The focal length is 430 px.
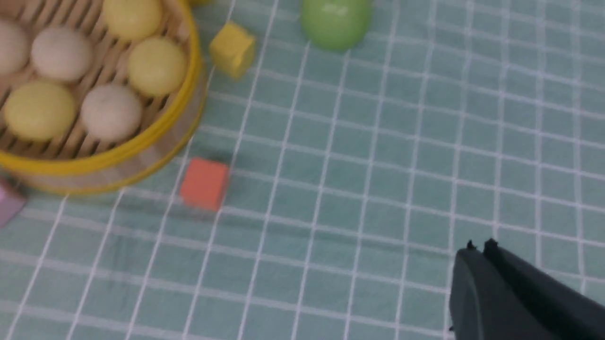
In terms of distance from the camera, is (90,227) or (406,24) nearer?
(90,227)

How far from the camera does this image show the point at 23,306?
380mm

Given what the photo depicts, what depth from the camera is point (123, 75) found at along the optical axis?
1.419ft

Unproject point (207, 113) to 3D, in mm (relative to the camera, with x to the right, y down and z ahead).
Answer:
(-112, -69, 463)

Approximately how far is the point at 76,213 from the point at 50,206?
0.082 ft

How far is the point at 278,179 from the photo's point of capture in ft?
1.47

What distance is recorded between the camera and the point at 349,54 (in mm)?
505

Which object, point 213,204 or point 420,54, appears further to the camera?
point 420,54

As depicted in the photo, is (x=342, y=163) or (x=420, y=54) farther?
(x=420, y=54)

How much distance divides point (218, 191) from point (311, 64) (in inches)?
7.58

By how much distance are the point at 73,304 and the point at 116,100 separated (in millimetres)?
187

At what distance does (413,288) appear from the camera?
0.42 meters

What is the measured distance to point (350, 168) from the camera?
460 millimetres

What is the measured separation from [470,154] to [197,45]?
0.31 m

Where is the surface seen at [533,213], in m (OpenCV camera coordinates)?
(0.239, 0.039, 0.466)

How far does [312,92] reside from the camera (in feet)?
1.59

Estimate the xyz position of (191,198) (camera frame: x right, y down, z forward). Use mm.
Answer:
(-112, 19, 399)

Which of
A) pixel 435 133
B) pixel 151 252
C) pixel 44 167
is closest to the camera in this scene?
pixel 44 167

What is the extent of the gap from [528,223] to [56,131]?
0.48 m

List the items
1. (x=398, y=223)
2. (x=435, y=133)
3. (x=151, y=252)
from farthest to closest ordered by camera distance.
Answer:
(x=435, y=133) > (x=398, y=223) > (x=151, y=252)

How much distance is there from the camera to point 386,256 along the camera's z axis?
1.414 ft

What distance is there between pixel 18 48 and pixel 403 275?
1.404 ft

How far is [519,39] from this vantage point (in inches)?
21.16
